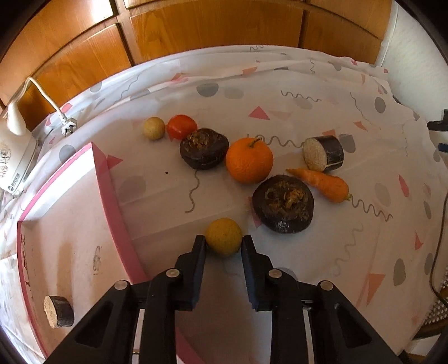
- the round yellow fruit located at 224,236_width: 2.4 centimeters
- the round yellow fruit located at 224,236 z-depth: 10.7 centimeters
